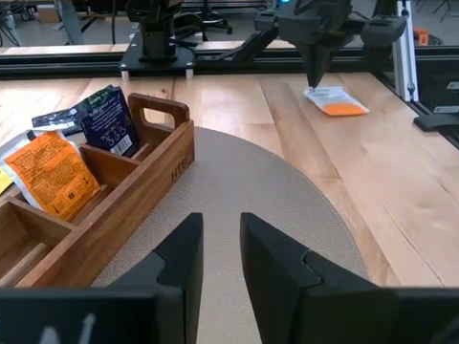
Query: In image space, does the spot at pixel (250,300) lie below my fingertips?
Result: Yes.
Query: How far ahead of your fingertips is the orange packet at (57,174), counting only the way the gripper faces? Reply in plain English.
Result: Only counting the approach direction, the orange packet at (57,174) is forward of the fingertip plane by 13.8 centimeters.
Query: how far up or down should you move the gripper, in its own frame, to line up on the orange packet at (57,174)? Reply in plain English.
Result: The TCP, moving up or down in the gripper's frame to center on the orange packet at (57,174), needs to go 2.9 centimeters down.
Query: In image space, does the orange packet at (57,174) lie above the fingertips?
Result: Yes.
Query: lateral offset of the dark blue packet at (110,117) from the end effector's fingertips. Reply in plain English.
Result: To be in line with the dark blue packet at (110,117), the fingertips should slide 9.1 centimeters left.
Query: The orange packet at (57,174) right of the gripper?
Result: no
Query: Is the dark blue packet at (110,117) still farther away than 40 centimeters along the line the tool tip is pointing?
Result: no
